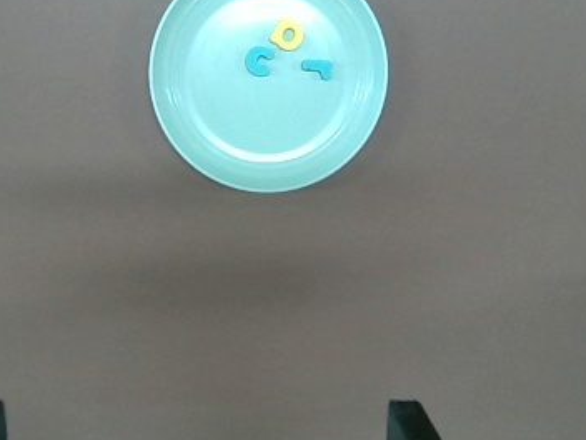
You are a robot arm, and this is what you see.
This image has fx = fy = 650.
The side offset from the fingertips to the pale mint-green round plate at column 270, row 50 works out to 3.5 cm right.
The fingertips would draw even with the pale mint-green round plate after a forward move of 39.3 cm.
To point right at the pale mint-green round plate, the image-frame shift for the gripper is up.
